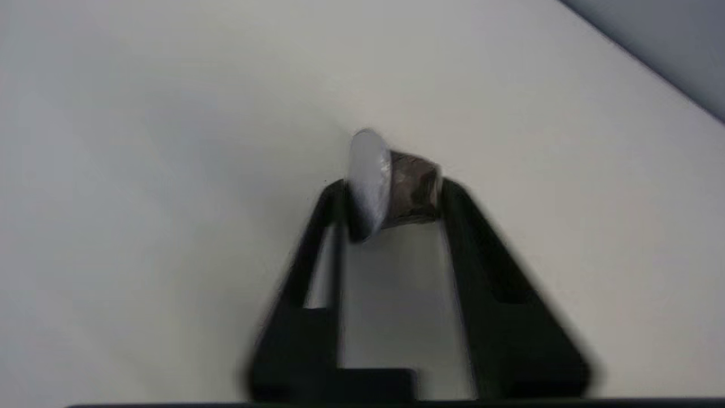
Q1. What is the distance between the camera and the coffee capsule @ column 399, row 185?
A1. 10.7 centimeters

Q2. Please tell me the depth of the point at column 487, row 50 as seen from the camera.
A2. 13.7 centimeters

Q3. Tell me the distance between the coffee capsule @ column 399, row 185 and the point at column 358, row 285.
A3. 4.4 centimeters

